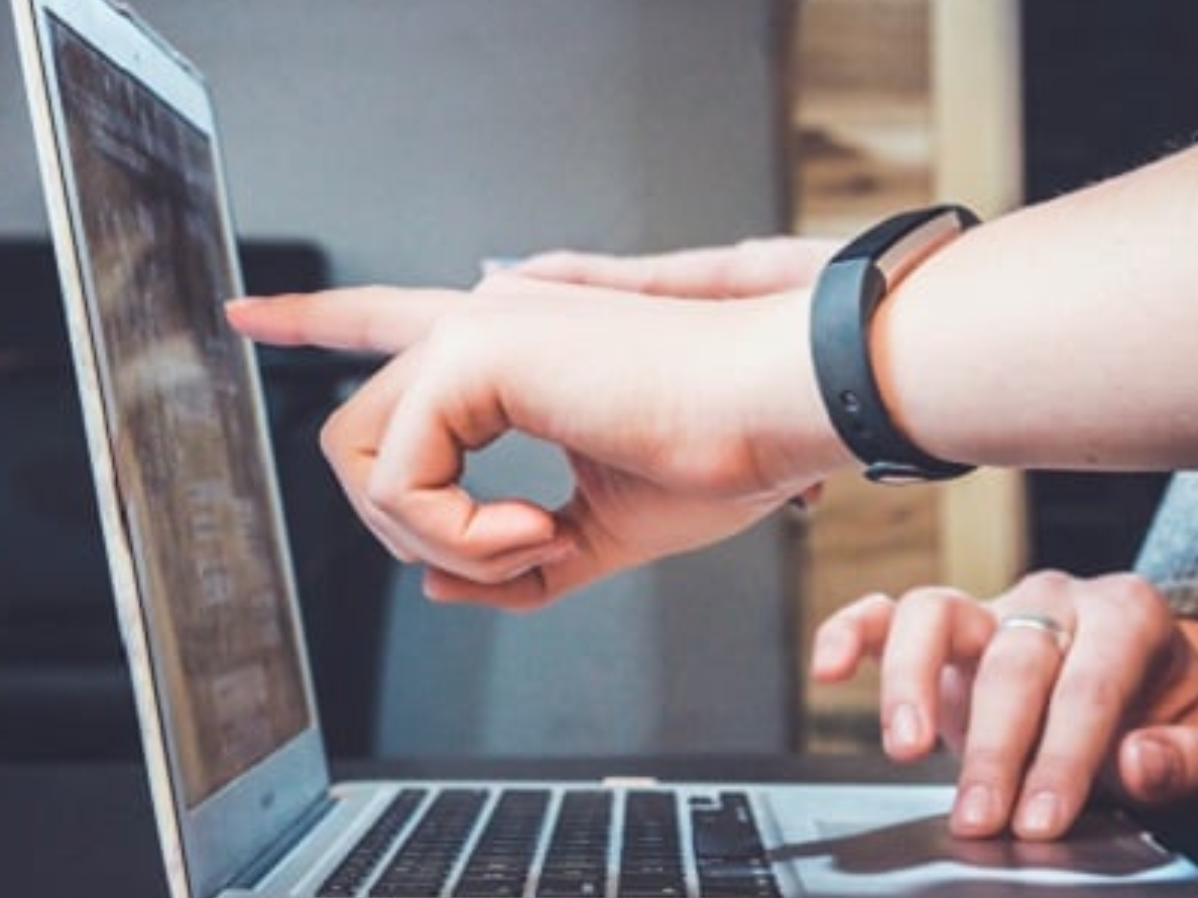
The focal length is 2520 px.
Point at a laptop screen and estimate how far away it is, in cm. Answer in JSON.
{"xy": [183, 424], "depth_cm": 53.2}
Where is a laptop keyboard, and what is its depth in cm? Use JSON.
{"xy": [561, 845], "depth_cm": 50.8}
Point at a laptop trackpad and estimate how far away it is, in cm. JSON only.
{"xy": [942, 860], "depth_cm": 48.9}
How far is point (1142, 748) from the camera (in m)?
0.535
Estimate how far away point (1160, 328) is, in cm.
45.9
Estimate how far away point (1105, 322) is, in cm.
46.6
